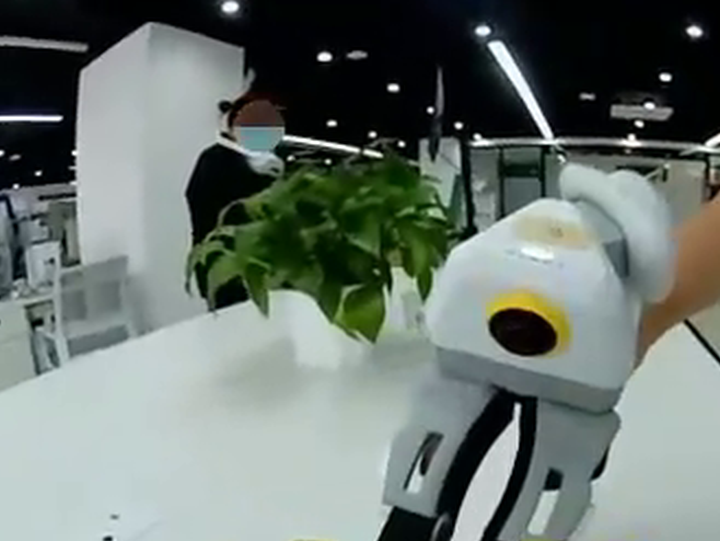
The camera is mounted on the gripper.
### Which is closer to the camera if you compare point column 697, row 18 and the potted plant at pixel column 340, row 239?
potted plant at pixel column 340, row 239

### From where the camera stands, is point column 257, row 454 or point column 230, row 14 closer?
point column 257, row 454

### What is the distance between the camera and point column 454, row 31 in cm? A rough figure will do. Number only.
382

